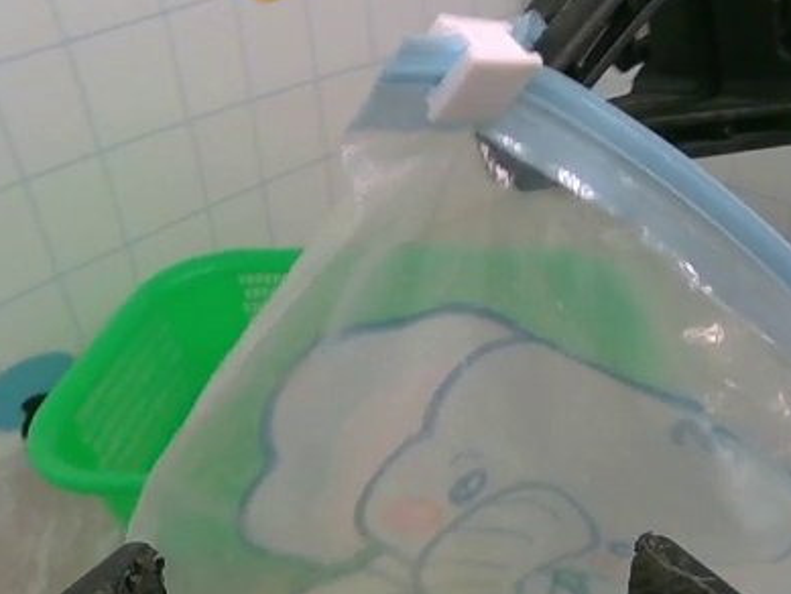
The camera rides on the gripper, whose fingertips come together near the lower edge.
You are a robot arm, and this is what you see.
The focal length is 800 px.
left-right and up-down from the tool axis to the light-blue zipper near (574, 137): Right by 26 mm and up by 42 mm.
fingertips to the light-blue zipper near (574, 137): 66 mm.
